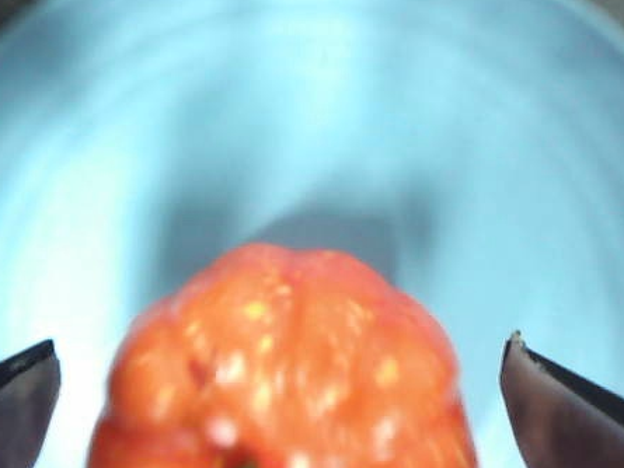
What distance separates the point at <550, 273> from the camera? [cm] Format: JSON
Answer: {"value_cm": 16.5}
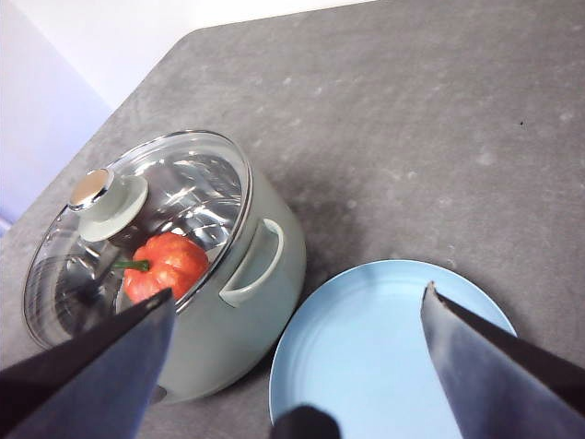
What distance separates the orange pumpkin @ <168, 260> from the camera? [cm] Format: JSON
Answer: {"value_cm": 38.3}
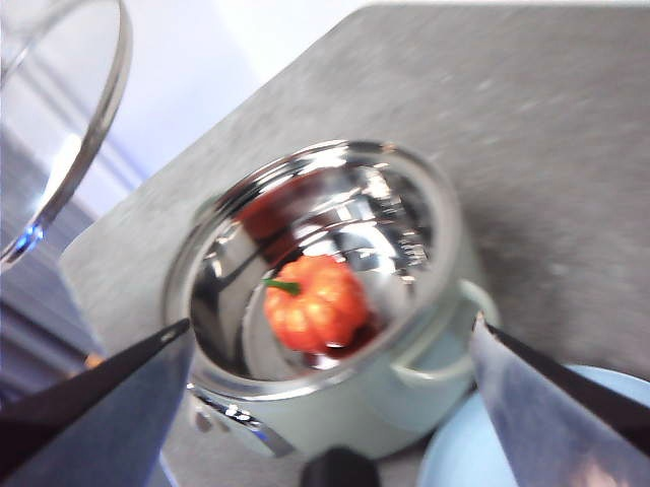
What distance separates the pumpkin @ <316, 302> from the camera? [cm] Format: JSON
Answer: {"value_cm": 33.8}
